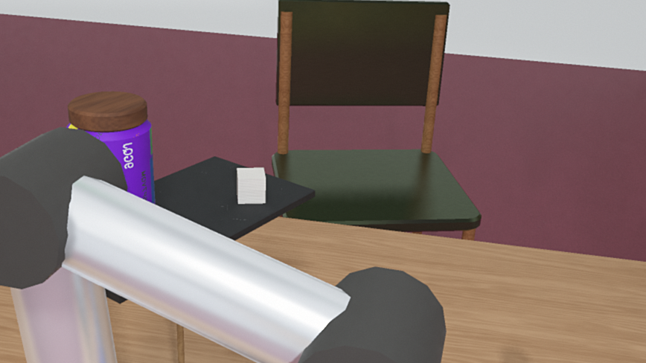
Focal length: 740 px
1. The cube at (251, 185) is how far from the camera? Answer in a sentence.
The cube at (251, 185) sits about 0.650m away.
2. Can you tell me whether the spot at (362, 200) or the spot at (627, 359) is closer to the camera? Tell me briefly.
The spot at (627, 359).
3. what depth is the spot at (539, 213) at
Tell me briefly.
Around 2.725m.
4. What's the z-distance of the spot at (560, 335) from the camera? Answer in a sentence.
That's 0.981m.
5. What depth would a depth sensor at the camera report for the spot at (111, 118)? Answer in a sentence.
That's 0.547m.
